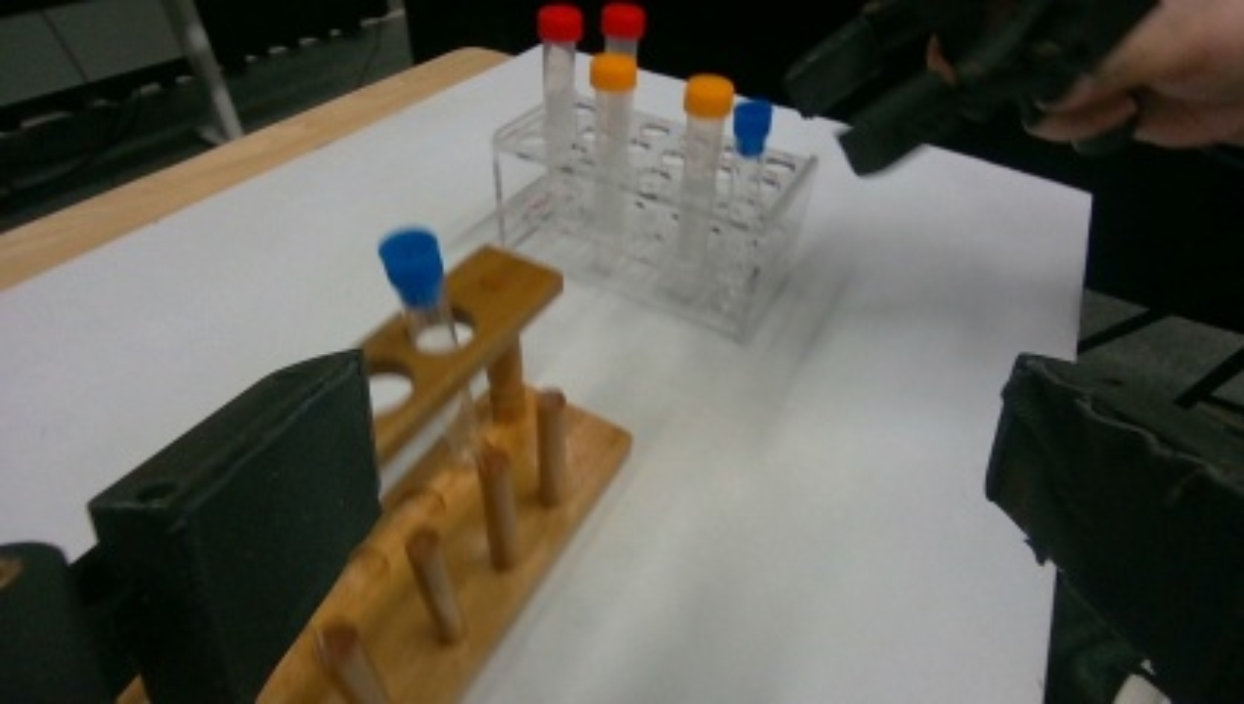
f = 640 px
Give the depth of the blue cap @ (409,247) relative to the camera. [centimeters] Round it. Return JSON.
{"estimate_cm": 18}
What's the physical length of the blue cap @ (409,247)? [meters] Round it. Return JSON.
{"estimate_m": 0.02}
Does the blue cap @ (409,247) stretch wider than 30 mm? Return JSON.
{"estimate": false}
